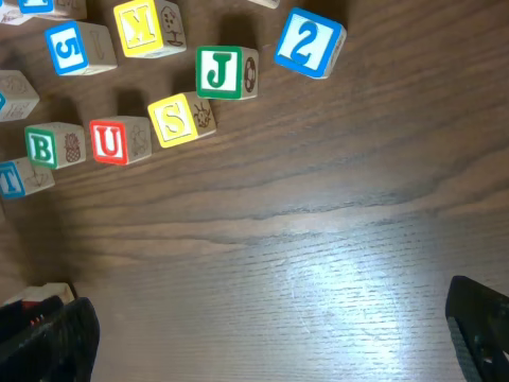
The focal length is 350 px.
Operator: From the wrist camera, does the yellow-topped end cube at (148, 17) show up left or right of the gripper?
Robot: left
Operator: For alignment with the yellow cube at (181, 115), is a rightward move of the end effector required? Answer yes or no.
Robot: no
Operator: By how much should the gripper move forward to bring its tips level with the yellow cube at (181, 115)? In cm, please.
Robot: 14.8 centimeters
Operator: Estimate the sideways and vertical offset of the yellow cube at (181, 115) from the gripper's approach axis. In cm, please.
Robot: left by 5.1 centimeters; up by 2.3 centimeters
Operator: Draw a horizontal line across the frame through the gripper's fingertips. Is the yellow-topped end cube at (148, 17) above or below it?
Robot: above
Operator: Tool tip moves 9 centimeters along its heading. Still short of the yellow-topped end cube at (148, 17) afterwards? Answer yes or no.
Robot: yes
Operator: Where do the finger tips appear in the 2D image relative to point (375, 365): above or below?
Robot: above
